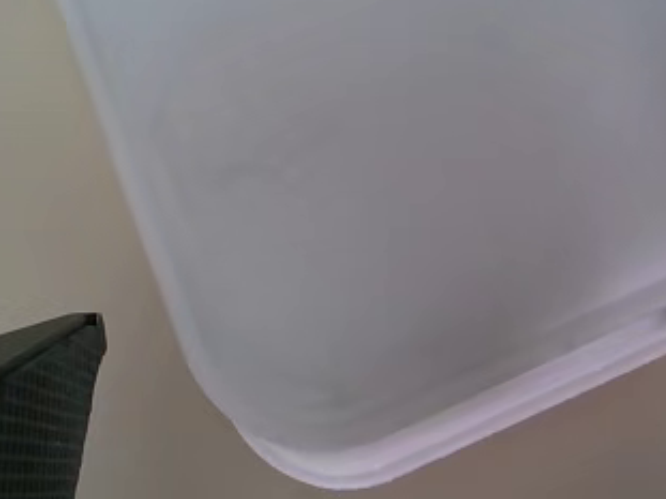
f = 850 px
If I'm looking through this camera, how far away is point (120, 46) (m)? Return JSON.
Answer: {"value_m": 0.120}
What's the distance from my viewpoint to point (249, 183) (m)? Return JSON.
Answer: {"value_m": 0.106}
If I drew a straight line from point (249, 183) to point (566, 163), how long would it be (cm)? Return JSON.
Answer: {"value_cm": 3.9}
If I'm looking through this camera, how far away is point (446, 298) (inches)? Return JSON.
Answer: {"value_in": 3.7}
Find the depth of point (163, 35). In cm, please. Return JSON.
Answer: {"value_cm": 12.0}
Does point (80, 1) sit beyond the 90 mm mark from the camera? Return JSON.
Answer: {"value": true}
